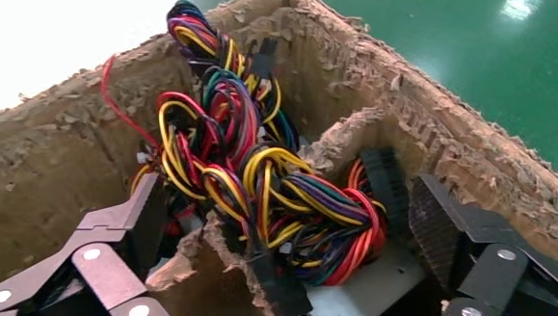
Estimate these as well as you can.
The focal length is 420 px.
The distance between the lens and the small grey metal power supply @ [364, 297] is 0.217 metres.
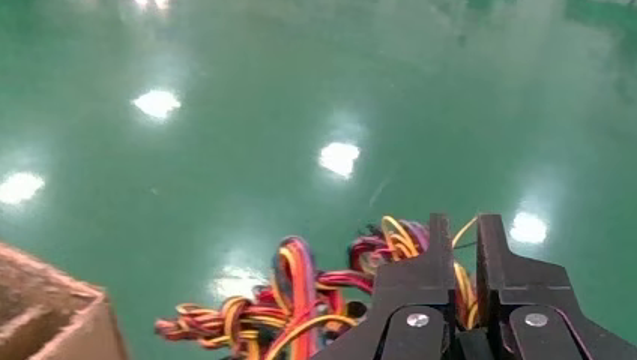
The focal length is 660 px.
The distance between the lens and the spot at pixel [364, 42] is 3.581 metres.
